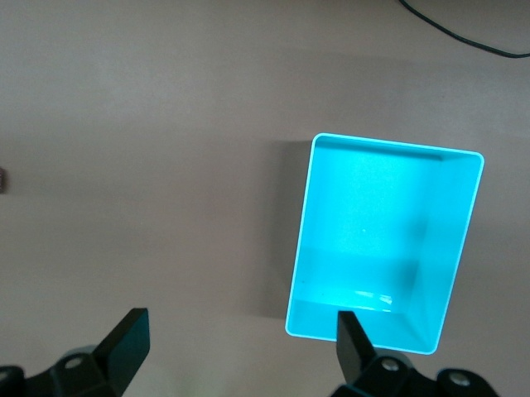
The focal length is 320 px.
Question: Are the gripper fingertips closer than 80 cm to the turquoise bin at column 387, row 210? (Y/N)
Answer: Y

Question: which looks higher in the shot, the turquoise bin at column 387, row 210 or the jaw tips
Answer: the turquoise bin at column 387, row 210

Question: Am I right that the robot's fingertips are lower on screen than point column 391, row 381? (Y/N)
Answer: N

